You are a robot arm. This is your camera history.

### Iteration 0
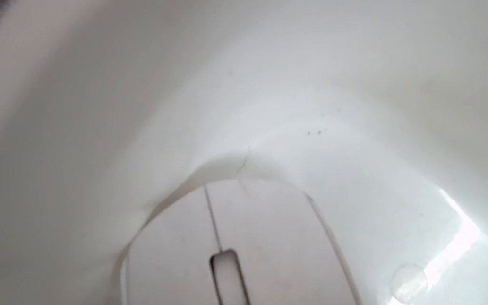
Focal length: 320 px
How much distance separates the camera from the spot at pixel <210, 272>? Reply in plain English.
2.9 inches, roughly.
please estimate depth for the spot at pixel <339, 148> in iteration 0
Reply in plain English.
About 3.5 inches.
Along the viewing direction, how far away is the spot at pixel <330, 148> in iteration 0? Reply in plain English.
It's 3.5 inches away.

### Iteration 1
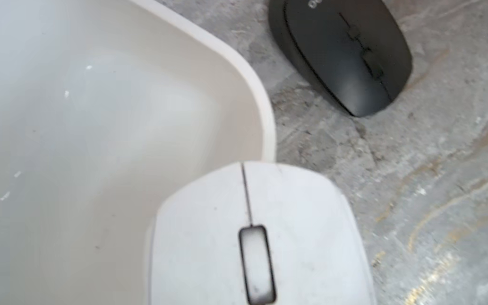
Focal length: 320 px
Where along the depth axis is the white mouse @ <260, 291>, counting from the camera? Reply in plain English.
The camera is 2.7 inches from the white mouse @ <260, 291>.
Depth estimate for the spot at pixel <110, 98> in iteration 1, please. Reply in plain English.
I'd say 8.7 inches.

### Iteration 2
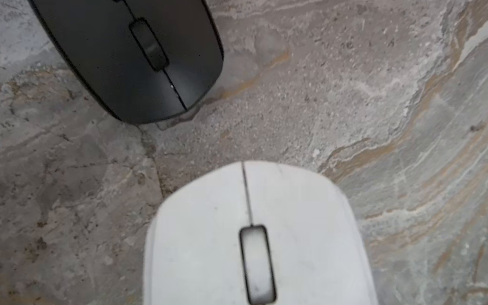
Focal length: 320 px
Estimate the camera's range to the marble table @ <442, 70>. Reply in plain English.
6.1 inches.
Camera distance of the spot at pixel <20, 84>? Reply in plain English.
Estimated at 5.6 inches.

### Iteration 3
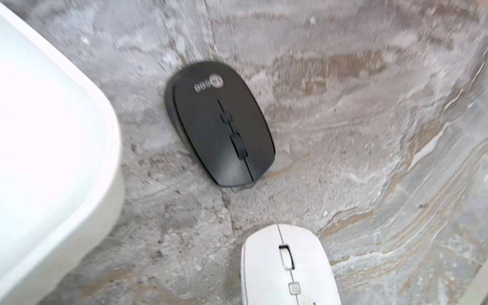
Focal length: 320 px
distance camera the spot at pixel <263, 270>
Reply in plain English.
I'd estimate 7.2 inches.
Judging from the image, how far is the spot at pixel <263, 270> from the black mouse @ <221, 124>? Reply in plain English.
It comes to 3.6 inches.
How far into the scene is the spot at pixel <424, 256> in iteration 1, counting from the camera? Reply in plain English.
The camera is 7.0 inches from the spot at pixel <424, 256> in iteration 1.
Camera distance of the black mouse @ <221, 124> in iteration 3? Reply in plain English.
8.5 inches from the camera.
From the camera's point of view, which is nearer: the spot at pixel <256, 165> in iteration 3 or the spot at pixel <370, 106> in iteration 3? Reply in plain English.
It looks like the spot at pixel <256, 165> in iteration 3 is nearer.
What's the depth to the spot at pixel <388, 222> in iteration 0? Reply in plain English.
Approximately 3.5 inches.
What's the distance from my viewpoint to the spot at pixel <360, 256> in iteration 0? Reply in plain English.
It's about 3.6 inches away.
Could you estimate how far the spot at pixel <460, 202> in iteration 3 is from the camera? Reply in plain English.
9.6 inches, roughly.
